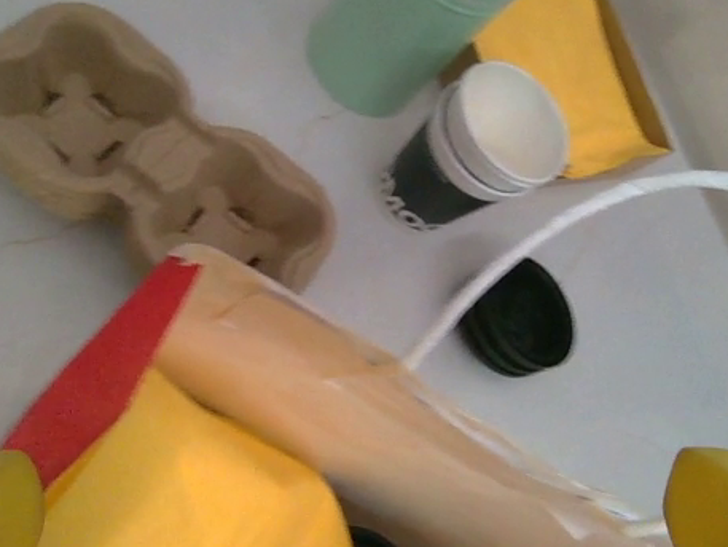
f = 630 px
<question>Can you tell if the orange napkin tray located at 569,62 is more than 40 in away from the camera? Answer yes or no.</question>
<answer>no</answer>
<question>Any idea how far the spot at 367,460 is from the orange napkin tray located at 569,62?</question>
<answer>Best guess: 19.2 in.</answer>
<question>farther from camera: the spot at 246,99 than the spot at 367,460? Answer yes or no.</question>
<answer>yes</answer>
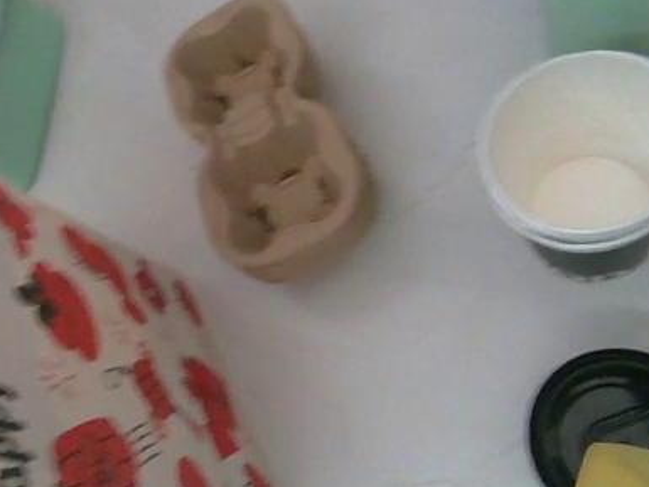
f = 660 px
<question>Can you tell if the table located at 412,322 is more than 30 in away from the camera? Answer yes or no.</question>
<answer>no</answer>
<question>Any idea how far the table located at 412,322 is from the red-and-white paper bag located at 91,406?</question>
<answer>Best guess: 8.7 in.</answer>
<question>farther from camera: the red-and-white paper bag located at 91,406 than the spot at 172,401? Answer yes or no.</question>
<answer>no</answer>
